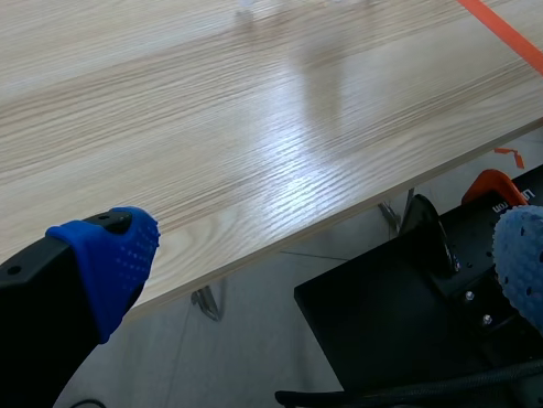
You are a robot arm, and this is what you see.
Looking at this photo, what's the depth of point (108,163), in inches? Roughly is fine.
I'd say 12 in.
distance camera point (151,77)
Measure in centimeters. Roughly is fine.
Somewhere near 35 cm.
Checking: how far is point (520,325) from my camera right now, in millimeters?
447 mm, roughly.
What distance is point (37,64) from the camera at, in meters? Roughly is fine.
Point (37,64) sits about 0.36 m away.
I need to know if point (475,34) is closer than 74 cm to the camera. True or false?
true
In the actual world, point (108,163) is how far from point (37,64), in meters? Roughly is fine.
Around 0.13 m, point to point.
